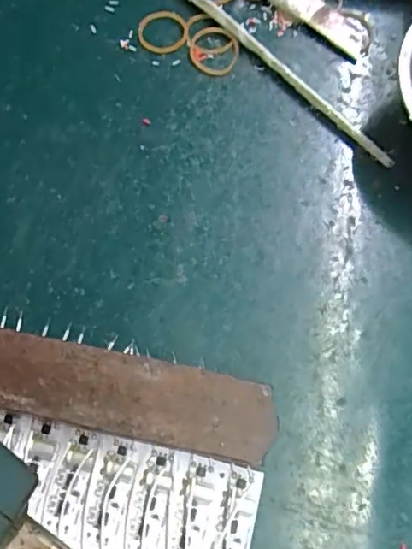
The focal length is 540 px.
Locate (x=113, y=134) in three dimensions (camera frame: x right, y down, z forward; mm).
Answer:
(-51, -76, 293)

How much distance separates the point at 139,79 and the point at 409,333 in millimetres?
199

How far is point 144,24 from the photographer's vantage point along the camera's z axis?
318 millimetres

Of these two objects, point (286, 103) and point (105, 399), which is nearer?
point (105, 399)

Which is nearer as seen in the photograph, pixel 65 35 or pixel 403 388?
pixel 403 388

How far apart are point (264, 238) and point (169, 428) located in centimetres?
10.7

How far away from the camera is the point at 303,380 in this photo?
248 mm

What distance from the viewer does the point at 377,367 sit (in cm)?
25.2

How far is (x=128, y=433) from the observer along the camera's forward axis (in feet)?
0.73

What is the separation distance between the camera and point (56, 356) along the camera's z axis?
0.23 metres

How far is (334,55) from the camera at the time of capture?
31.2 centimetres

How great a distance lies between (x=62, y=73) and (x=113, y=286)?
0.13 m

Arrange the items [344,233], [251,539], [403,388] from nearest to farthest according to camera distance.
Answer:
[251,539] < [403,388] < [344,233]

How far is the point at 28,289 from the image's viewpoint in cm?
26.0

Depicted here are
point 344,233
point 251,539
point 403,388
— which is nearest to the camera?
point 251,539

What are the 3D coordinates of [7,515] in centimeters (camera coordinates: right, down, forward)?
(-4.9, 5.9, 12.7)

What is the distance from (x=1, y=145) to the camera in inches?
11.46

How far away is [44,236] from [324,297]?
0.14 metres

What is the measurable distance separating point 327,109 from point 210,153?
2.64 inches

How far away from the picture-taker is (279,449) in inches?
9.38

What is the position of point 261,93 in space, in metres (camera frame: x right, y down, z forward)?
(0.031, -0.101, 0.305)

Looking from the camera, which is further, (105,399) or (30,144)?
(30,144)
